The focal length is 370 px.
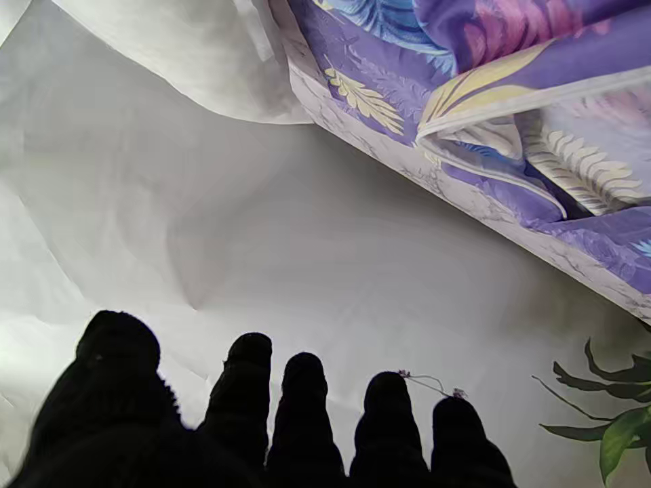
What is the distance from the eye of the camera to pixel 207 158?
24.22 inches

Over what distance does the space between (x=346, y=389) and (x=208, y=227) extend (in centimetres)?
36.0

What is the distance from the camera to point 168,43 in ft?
0.746

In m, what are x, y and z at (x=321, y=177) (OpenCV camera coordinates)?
(-0.007, -0.105, 0.598)

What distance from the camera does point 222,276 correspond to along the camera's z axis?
59.1 centimetres

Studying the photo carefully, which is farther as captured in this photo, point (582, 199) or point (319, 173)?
point (319, 173)

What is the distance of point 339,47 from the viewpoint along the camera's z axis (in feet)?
0.934

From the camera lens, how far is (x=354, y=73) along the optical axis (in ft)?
1.028

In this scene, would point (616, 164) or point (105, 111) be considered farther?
point (105, 111)

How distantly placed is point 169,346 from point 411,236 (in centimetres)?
43.2

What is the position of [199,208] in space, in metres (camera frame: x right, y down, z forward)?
(-0.208, -0.058, 0.603)

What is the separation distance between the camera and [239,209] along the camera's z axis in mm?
604

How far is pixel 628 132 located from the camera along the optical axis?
0.186 metres

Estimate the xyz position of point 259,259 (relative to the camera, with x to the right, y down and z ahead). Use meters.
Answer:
(-0.107, 0.025, 0.592)

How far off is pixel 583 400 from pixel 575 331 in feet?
0.396

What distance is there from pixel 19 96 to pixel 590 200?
3.180 ft

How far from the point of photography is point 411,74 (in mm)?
257

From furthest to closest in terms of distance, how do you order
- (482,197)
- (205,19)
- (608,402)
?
(608,402)
(482,197)
(205,19)

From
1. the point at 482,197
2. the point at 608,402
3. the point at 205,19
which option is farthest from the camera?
the point at 608,402

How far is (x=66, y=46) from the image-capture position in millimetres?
728

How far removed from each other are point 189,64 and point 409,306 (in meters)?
0.444

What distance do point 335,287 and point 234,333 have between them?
7.26 inches
